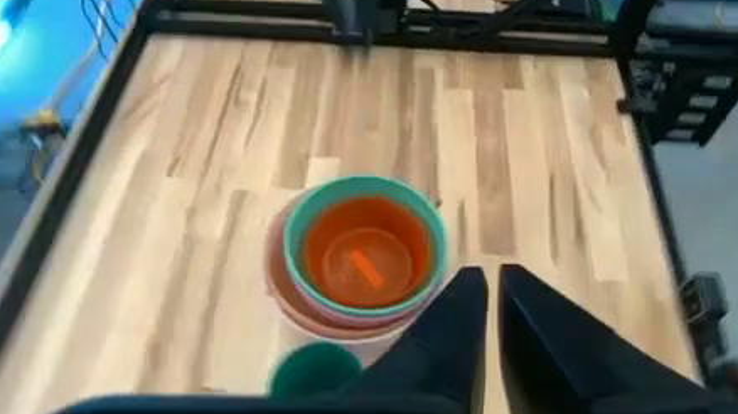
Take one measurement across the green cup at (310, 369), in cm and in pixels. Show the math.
True span ≈ 7.1 cm
Edge pixels: (271, 380), (356, 357)
Span in pixels = √((356 − 271)² + (380 − 357)²) = 88 px
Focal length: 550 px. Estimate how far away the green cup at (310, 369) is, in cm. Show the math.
Depth = focal length × true span ÷ span in pixels = 550 × 7.1 ÷ 88 = 44.4 cm
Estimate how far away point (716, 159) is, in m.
1.996
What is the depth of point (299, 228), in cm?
52.6
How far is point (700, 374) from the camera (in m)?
0.585
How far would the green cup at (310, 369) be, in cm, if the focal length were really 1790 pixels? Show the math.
Depth = focal length × true span ÷ span in pixels = 1790 × 7.1 ÷ 88 = 144.4 cm
